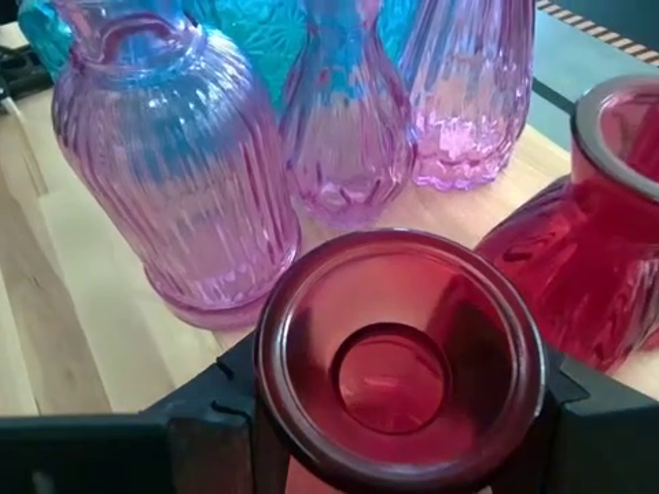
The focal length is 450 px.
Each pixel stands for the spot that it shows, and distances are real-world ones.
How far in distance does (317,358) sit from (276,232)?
0.294 feet

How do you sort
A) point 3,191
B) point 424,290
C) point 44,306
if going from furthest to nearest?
1. point 3,191
2. point 44,306
3. point 424,290

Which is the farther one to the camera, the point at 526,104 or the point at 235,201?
the point at 526,104

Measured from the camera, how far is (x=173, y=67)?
0.111 metres

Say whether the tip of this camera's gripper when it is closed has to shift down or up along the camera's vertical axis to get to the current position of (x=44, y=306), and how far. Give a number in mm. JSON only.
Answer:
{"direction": "down", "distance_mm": 29}

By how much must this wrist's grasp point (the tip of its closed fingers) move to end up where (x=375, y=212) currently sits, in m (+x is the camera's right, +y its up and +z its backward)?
(0.008, 0.035, -0.088)

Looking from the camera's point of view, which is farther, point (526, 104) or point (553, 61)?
point (553, 61)

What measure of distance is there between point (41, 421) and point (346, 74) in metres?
0.140

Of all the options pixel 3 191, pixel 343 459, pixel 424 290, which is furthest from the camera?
pixel 3 191

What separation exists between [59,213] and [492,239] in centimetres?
42.1

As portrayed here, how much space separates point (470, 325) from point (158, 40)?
9.6 centimetres

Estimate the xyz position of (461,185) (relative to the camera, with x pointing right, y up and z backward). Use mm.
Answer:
(64, 29, -212)

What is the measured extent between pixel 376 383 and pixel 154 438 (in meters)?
0.056

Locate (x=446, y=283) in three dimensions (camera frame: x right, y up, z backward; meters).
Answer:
(0.022, -0.007, -0.081)

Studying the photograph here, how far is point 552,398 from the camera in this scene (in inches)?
2.45

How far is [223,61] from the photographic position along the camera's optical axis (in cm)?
11.8

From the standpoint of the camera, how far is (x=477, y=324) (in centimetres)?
7.7

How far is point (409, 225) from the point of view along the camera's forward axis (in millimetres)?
206

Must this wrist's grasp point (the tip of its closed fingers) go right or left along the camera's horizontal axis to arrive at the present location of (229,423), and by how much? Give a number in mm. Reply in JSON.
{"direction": "left", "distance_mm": 25}

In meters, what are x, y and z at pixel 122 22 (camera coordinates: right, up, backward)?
(-0.047, 0.051, -0.102)

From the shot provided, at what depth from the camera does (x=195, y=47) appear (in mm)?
113

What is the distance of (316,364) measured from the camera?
80mm

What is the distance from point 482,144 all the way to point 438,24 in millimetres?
57

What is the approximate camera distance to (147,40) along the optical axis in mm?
106

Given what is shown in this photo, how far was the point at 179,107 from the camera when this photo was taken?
0.115 metres

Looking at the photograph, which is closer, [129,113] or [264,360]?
[264,360]

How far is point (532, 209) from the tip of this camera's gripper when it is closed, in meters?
0.048
